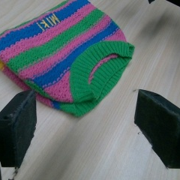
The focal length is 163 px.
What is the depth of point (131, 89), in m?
0.203
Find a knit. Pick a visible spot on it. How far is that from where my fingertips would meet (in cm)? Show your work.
Where the fingertips would meet: at (85, 100), depth ≈ 11.4 cm
Knit: at (63, 56), depth ≈ 19.1 cm
Forward = object depth - fingertip depth = 19.1 - 11.4 = 7.7 cm
Right of the fingertips ≈ -2.0 cm
Down from the fingertips ≈ -4.7 cm
Straight-line distance = √(forward² + right² + down²) = √(7.7² + (-2.0)² + (-4.7)²) = 9.2 cm
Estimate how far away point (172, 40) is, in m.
0.277
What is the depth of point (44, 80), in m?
0.161
